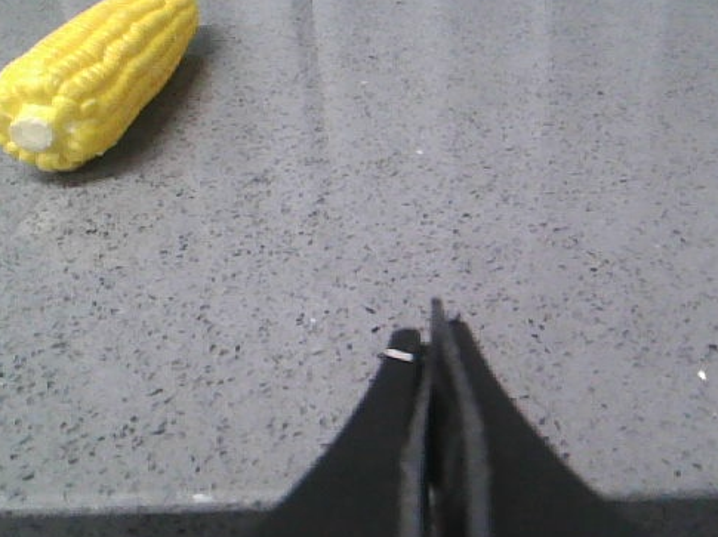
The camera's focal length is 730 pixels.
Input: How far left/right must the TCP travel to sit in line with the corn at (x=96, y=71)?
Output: 131 mm to the left.
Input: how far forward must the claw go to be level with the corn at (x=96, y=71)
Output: 186 mm.
